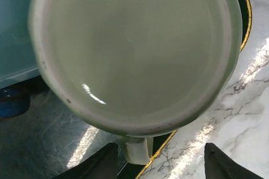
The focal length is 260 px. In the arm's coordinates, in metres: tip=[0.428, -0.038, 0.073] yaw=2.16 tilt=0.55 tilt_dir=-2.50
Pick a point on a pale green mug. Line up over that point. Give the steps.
Pale green mug: at (134, 39)
Spot straight below the gripper: (165, 119)
Error right in the image ≈ -0.005 m
Error up in the image ≈ 0.064 m
Image right, in the arm's axes = (cos(yaw), sin(yaw)) = (cos(2.16), sin(2.16)) = (-0.556, 0.831)
Image up, in the arm's axes = (-sin(yaw), cos(yaw)) = (-0.831, -0.556)
Move = error right * image right + error up * image up = -0.005 * (-0.556, 0.831) + 0.064 * (-0.831, -0.556) = (-0.050, -0.040) m
Target = tip + move = (0.428, -0.038) + (-0.050, -0.040) = (0.378, -0.078) m
Distance to move = sqrt((-0.050)^2 + (-0.040)^2) = 0.064 m
Lined up before the move (within 0.02 m)? 0.064 >= 0.02, so no
